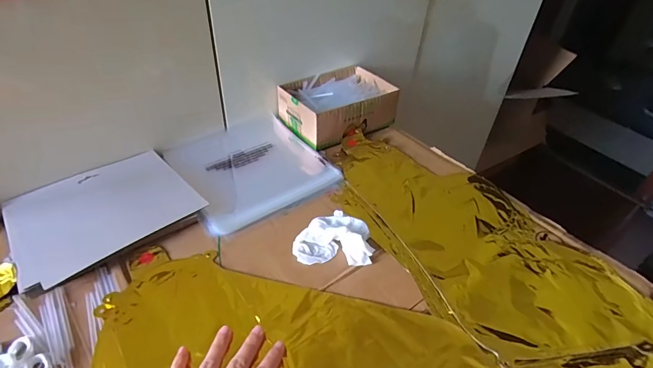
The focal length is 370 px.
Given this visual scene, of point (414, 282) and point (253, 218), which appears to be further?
point (253, 218)

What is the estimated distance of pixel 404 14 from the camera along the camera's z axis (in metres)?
0.783

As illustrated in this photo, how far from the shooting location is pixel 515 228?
0.520 meters

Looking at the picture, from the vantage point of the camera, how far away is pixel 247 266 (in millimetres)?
444

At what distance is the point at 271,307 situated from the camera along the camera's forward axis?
0.405 m

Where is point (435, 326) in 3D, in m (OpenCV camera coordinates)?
(0.116, 0.153, 0.398)

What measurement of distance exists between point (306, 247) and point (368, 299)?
100 mm

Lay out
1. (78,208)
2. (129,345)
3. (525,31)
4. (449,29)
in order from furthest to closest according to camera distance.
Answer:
(449,29) → (525,31) → (78,208) → (129,345)

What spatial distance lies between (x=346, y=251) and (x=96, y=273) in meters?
0.293

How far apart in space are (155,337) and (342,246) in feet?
0.742

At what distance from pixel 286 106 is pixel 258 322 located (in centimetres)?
39.2

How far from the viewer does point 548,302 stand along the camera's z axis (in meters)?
0.428

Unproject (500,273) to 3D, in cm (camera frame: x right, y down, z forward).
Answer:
(21.0, 10.8, 44.8)

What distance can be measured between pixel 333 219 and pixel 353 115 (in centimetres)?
21.7

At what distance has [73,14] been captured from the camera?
79.3cm

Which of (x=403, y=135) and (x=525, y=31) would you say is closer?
(x=403, y=135)

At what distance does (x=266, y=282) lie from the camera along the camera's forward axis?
0.431m

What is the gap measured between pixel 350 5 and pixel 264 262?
58.3cm

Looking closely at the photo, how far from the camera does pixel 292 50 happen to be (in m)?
0.803

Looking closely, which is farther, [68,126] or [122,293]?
[68,126]

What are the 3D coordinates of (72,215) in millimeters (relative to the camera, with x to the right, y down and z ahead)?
(-325, 40, 477)

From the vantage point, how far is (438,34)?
1.370m

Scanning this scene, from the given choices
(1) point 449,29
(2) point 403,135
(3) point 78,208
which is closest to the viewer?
(3) point 78,208
